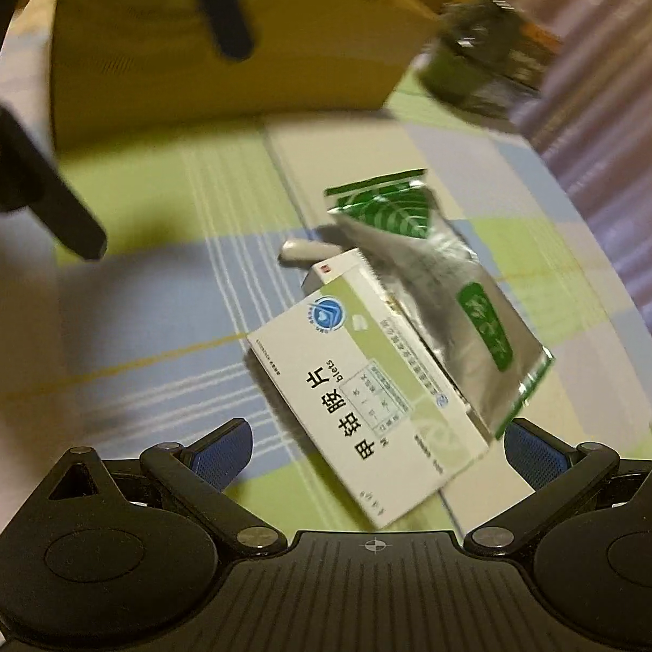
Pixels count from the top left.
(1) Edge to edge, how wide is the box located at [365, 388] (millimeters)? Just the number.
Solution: 69
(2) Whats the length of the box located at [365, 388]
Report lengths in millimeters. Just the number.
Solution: 114
